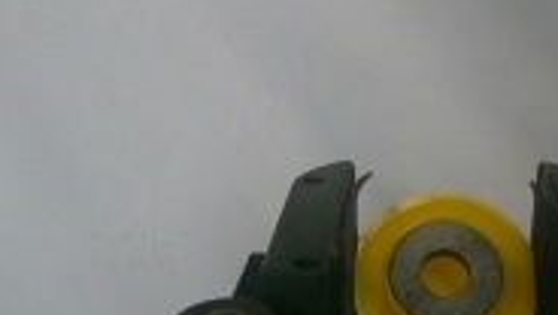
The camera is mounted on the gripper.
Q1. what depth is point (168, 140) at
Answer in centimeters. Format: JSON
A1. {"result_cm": 14.8}

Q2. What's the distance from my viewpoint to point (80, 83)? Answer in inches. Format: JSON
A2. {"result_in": 6.2}

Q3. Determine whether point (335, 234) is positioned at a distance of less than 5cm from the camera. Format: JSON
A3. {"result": false}

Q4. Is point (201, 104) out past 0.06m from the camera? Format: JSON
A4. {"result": true}

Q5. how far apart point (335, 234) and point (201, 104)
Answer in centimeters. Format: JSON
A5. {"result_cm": 7.3}

